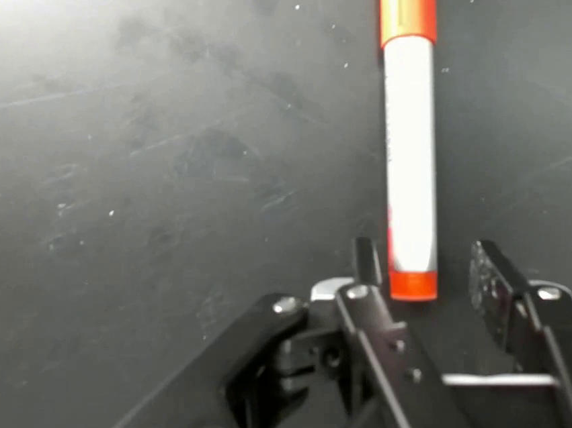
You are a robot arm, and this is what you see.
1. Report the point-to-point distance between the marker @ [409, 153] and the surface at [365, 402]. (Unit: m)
0.093 meters
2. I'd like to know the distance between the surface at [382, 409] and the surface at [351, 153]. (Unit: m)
0.113 meters
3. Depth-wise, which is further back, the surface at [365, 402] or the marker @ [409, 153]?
the marker @ [409, 153]
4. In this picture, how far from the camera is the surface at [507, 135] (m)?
0.175 meters
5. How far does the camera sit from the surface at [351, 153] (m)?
0.180 meters
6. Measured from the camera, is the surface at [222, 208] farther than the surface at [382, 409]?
yes
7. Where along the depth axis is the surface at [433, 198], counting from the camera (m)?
0.168 meters
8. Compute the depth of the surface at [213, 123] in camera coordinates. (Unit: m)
0.185 meters
